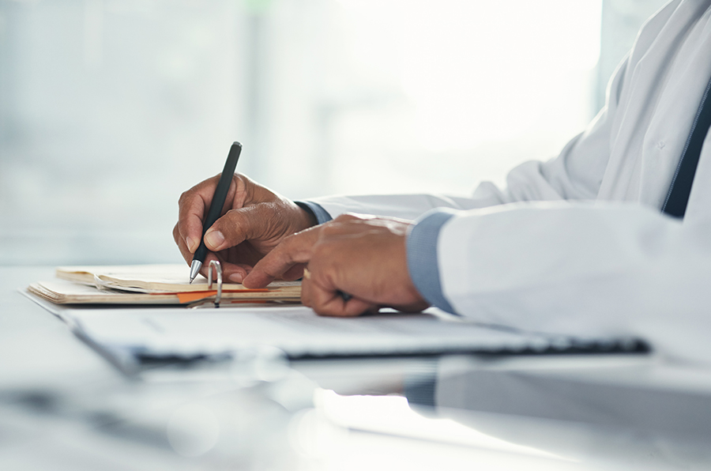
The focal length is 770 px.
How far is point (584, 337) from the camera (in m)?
0.446
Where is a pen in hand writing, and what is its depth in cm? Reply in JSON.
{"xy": [216, 206], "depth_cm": 70.6}
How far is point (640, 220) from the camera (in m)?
0.442
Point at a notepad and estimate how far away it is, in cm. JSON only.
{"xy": [151, 286], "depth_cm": 58.0}
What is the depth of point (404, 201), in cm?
86.0
